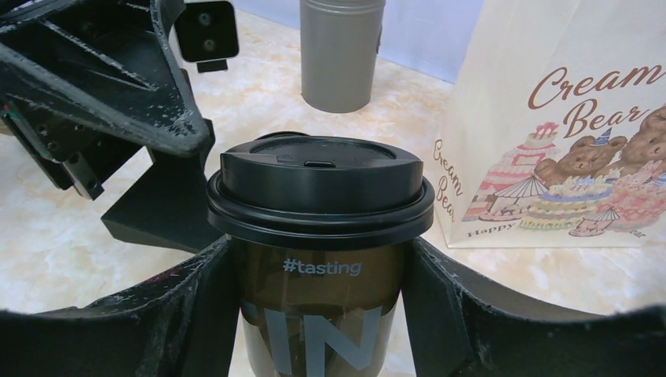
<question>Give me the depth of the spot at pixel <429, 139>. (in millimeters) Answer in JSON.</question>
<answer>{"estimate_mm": 460}</answer>
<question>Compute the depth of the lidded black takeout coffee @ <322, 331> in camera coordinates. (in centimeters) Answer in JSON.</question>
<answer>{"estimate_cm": 11.0}</answer>
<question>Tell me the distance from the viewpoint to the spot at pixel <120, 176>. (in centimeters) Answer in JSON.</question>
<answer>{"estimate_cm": 38.6}</answer>
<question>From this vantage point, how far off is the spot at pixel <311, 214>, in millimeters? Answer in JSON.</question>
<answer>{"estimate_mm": 95}</answer>
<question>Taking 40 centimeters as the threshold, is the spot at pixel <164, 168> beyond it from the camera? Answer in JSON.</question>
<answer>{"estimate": false}</answer>
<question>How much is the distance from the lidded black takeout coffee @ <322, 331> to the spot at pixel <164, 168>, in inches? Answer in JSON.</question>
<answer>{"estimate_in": 6.0}</answer>
